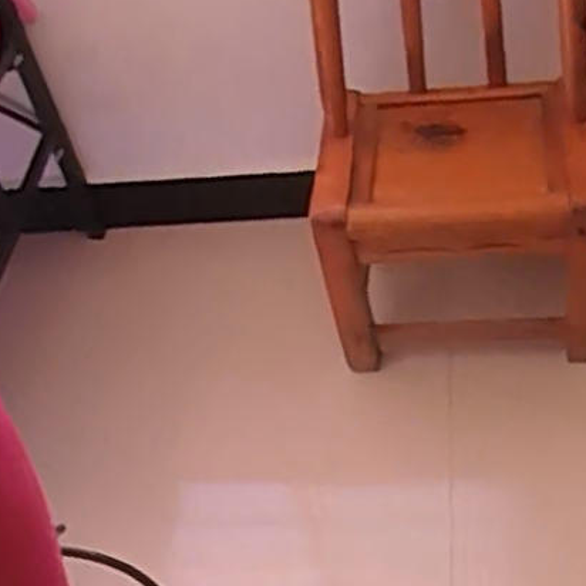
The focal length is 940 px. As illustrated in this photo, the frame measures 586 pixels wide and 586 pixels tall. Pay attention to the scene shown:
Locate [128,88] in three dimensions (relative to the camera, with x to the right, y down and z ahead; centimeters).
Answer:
(-25.0, -31.6, 153.5)

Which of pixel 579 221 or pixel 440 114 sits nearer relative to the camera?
pixel 579 221

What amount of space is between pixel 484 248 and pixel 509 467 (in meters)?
0.528

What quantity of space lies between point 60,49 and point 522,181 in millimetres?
804

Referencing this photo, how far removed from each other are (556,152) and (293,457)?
901mm

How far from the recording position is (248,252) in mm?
1696

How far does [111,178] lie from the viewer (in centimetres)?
158.8

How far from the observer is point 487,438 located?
1.585 meters

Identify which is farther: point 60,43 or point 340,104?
point 60,43

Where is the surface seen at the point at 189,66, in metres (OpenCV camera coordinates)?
(-0.151, -0.340, 1.471)

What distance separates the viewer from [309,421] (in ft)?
5.897

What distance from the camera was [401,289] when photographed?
1.264 meters

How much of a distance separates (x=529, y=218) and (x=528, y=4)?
353mm

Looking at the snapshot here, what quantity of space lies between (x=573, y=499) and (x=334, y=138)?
2.158ft

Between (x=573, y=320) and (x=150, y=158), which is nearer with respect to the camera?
(x=573, y=320)

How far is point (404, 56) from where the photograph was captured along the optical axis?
1252 mm

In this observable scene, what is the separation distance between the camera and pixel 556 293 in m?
1.197

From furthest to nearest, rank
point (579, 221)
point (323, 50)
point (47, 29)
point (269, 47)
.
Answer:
point (47, 29), point (269, 47), point (323, 50), point (579, 221)

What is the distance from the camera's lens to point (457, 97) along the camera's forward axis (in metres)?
1.231

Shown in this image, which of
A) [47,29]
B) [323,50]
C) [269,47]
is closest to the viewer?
[323,50]

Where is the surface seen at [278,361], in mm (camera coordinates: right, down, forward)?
(-26, 129, 1779)

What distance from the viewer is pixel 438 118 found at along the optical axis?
1.234m

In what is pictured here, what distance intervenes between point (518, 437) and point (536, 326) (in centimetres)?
32.3
